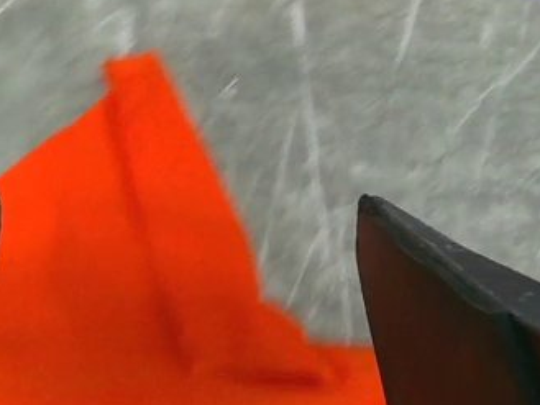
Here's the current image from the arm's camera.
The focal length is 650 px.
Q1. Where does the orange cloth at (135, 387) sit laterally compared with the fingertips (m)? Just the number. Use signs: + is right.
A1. -0.024

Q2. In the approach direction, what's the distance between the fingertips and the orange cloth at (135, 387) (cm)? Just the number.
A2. 1.4

